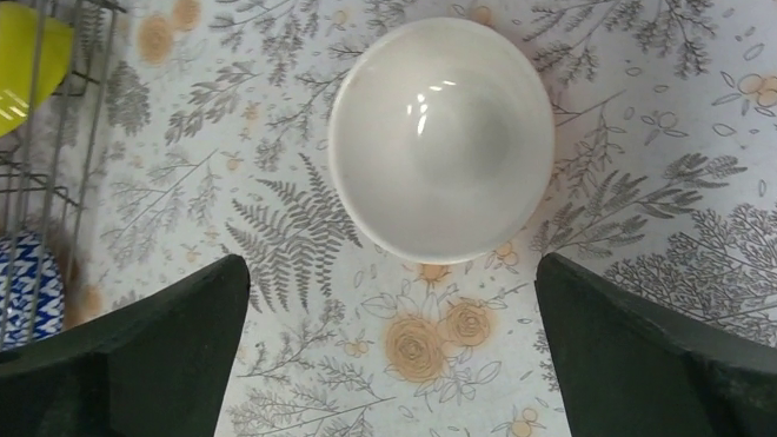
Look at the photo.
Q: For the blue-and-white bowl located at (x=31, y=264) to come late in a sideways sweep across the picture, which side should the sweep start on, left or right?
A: right
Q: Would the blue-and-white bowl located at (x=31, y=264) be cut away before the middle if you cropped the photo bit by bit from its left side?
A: yes
